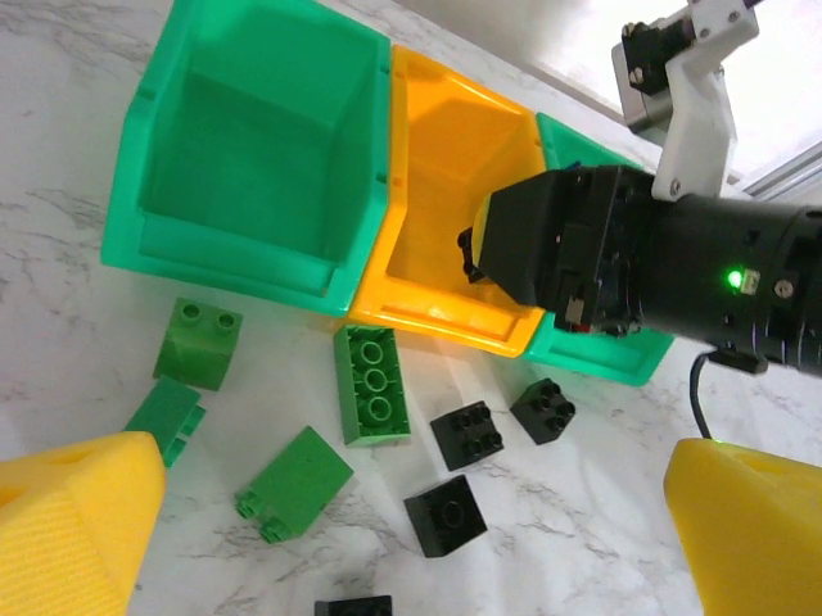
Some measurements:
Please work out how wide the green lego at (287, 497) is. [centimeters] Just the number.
3.1
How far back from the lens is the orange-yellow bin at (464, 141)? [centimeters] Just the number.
38.1
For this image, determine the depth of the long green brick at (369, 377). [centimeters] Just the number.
28.4
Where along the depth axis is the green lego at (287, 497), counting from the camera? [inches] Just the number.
8.6
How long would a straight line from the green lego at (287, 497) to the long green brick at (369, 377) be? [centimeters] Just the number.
8.5
